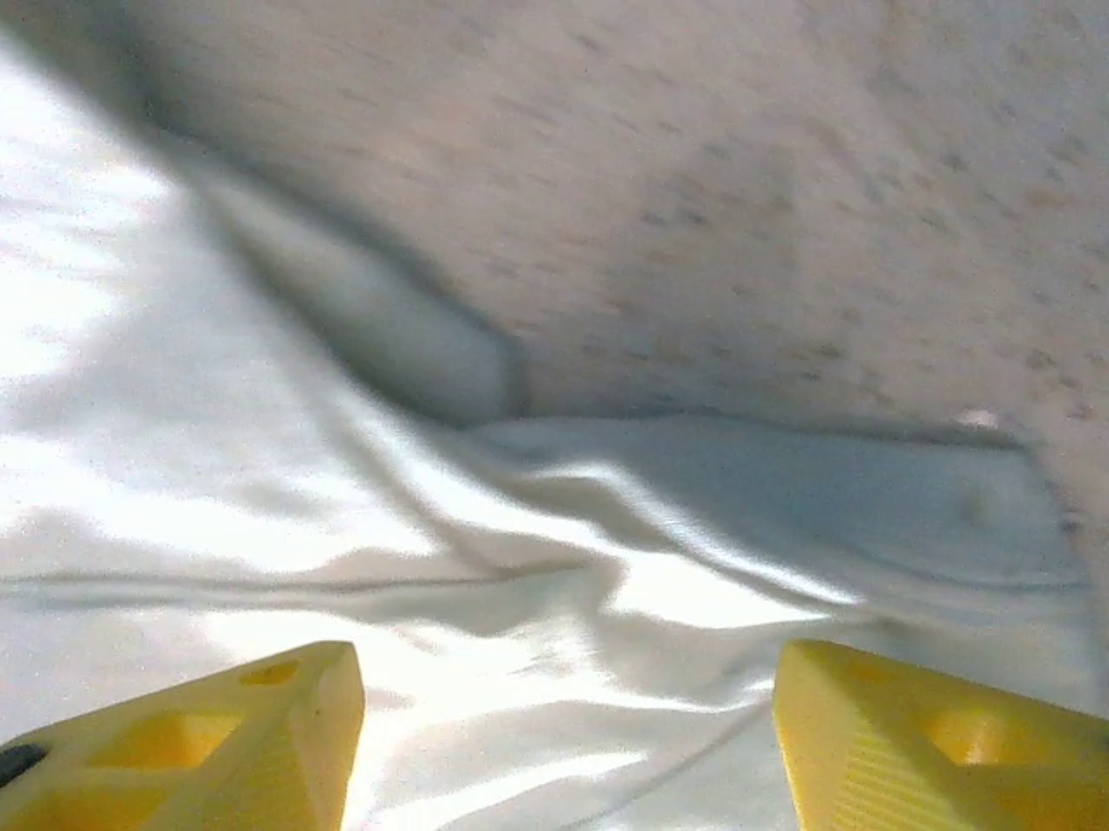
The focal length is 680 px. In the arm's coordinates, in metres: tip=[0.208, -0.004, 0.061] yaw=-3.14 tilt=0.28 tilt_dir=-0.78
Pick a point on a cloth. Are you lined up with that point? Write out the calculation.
Cloth: pixel (567, 598)
Where the gripper would land: (611, 536)
Error right in the image ≈ -0.011 m
Error up in the image ≈ -0.017 m
Image right, in the arm's axes = (cos(yaw), sin(yaw)) = (cos(-3.14), sin(-3.14)) = (-1.000, -0.002)
Image up, in the arm's axes = (-sin(yaw), cos(yaw)) = (0.002, -1.000)
Move = error right × image right + error up × image up = -0.011 × (-1.000, -0.002) + (-0.017) × (0.002, -1.000) = (0.011, 0.017) m
Target = tip + move = (0.208, -0.004) + (0.011, 0.017) = (0.219, 0.013) m
Length of the move = √(0.011² + 0.017²) = 0.02025 m
Lined up (within 0.02 m)? 0.02025 ≥ 0.02, so no
